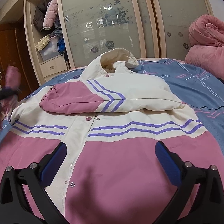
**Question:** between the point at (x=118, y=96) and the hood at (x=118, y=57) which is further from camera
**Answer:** My answer is the hood at (x=118, y=57).

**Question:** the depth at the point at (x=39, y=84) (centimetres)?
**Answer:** About 120.3 centimetres from the camera.

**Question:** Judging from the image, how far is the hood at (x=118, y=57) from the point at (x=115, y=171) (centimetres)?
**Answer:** That's roughly 57.0 centimetres.

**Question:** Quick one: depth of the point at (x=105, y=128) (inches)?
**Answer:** Its depth is about 8.5 inches.

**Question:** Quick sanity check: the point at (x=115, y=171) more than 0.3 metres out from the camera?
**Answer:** no

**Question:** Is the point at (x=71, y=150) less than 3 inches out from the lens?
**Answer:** no

